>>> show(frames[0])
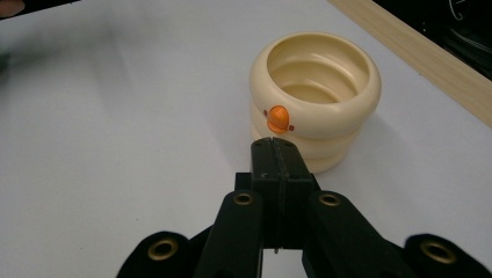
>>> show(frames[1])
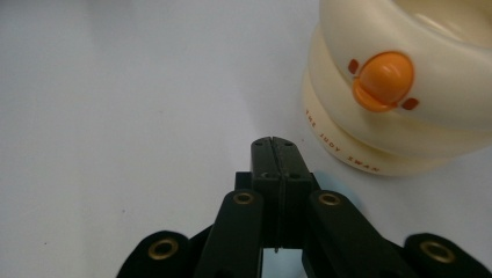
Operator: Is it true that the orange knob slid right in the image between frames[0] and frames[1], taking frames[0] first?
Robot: yes
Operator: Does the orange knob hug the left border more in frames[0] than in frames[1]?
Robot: yes
